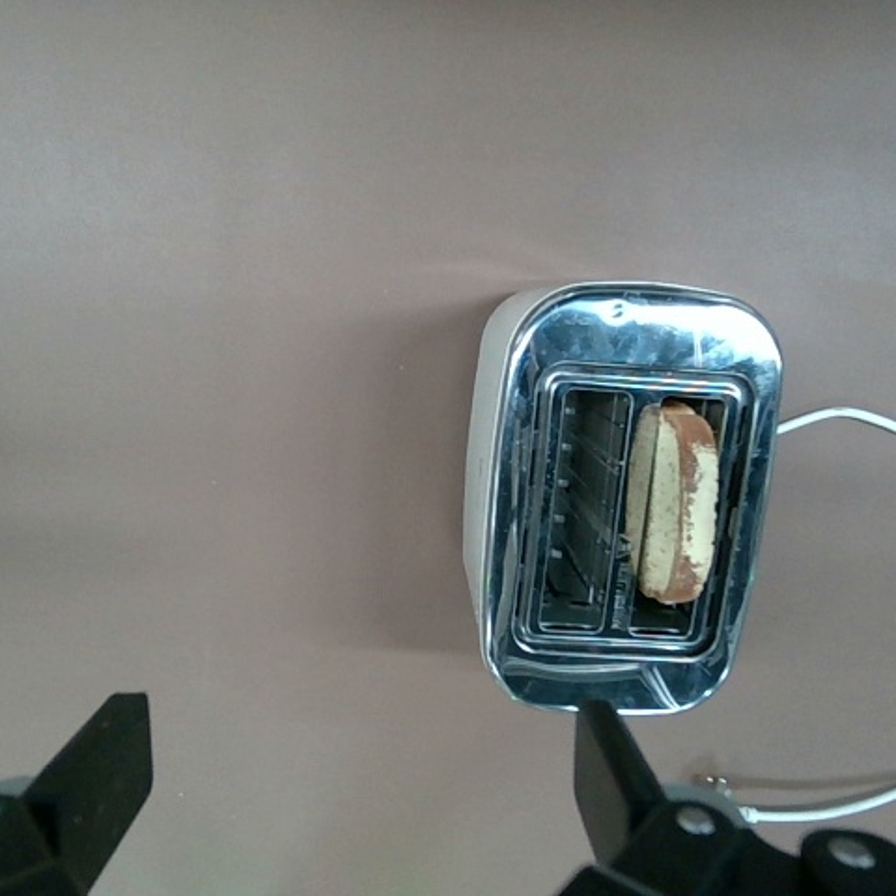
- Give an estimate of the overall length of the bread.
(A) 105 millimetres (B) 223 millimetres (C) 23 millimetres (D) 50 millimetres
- A
